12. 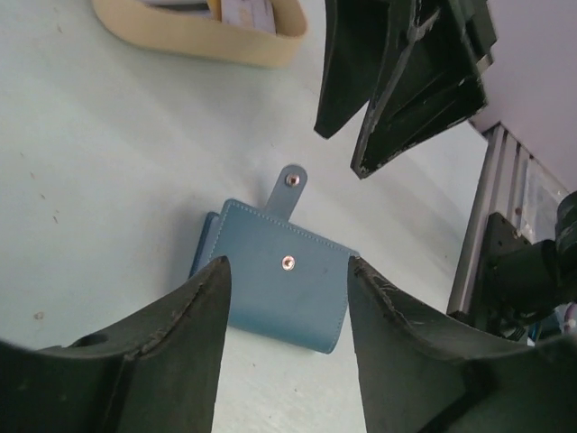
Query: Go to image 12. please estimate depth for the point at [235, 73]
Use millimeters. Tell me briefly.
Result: It's 359 millimeters away.
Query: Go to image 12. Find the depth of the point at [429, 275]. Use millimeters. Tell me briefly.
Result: 369 millimeters.
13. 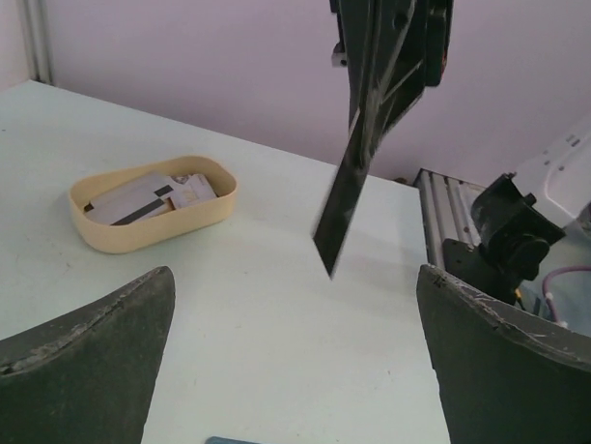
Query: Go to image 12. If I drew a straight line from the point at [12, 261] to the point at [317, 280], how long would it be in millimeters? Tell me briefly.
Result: Somewhere around 177 millimeters.
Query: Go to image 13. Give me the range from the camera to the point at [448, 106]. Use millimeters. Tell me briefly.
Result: Maybe 697 millimeters.
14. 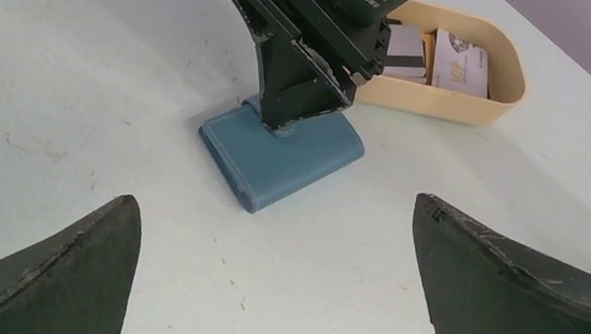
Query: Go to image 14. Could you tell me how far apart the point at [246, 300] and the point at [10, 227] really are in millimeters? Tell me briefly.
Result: The distance is about 149 millimeters.
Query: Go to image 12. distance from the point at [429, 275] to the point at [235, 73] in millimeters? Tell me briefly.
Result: Roughly 264 millimeters in a straight line.
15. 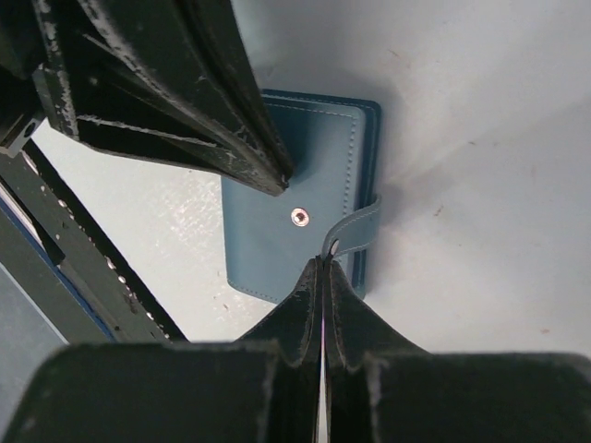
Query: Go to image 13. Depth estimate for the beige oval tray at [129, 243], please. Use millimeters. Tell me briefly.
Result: Somewhere near 444 millimeters.
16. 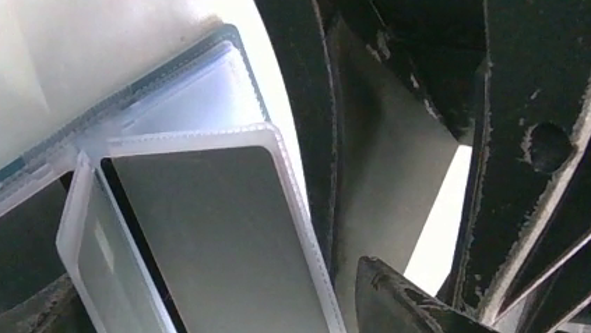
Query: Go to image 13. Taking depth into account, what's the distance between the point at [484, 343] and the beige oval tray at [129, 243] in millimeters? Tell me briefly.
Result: Somewhere around 413 millimeters.
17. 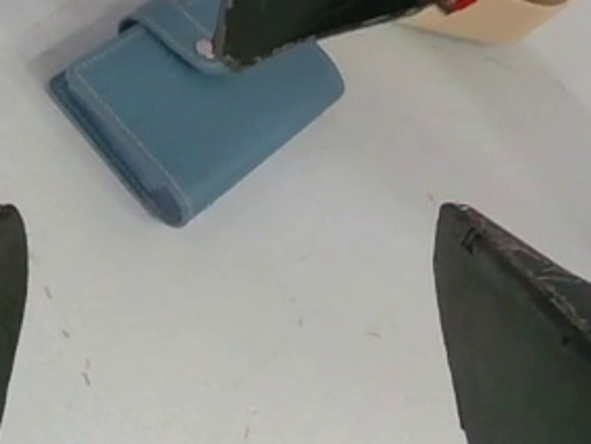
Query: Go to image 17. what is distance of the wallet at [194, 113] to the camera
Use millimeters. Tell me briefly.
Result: Approximately 338 millimeters.
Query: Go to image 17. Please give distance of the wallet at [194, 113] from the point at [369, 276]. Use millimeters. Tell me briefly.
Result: Close to 102 millimeters.
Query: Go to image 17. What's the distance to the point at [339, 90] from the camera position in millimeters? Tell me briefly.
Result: Approximately 384 millimeters.
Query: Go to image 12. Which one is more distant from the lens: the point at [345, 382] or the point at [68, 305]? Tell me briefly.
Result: It's the point at [345, 382].
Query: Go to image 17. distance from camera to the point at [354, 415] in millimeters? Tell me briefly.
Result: Its depth is about 351 millimeters.
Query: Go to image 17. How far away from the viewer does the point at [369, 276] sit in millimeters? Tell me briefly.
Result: The camera is 378 millimeters from the point at [369, 276].
